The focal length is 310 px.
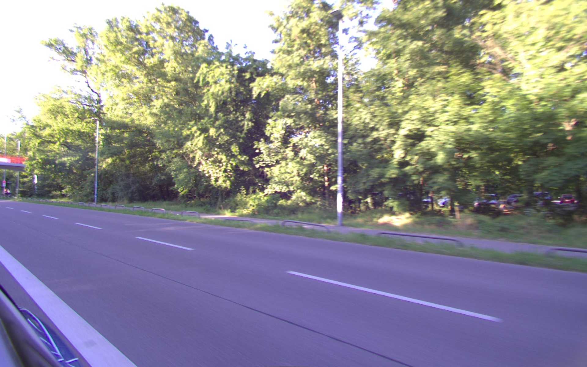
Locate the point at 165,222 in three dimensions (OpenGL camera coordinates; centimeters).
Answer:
(-527, -166, -1303)

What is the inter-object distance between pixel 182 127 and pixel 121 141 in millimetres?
9316

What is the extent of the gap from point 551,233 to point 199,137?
17.1 metres

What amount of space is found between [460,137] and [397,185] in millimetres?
2916

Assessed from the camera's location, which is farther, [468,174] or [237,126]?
[237,126]

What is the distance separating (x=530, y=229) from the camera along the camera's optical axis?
384 inches

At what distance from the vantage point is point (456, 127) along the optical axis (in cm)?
1095

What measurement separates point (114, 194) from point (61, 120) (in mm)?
14278

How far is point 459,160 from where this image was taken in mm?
10844

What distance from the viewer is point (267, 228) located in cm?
1023

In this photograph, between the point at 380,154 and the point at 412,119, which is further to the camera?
the point at 380,154

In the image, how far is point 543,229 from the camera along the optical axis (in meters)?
9.46

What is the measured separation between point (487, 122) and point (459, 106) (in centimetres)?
117

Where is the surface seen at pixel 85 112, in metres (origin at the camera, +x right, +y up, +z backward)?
(-26.64, 8.90, -39.84)

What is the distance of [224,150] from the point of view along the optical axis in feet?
66.2

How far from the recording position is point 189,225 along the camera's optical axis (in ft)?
39.2

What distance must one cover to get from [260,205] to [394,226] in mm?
7669

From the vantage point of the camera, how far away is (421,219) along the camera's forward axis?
12.3 m

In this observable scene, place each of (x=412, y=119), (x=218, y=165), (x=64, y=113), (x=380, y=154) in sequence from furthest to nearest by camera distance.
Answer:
1. (x=64, y=113)
2. (x=218, y=165)
3. (x=380, y=154)
4. (x=412, y=119)

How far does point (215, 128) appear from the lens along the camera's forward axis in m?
20.0

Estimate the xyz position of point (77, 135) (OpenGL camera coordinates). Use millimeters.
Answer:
(-26440, 5759, -38198)

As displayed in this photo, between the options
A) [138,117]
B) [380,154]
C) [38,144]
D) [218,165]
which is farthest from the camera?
[38,144]
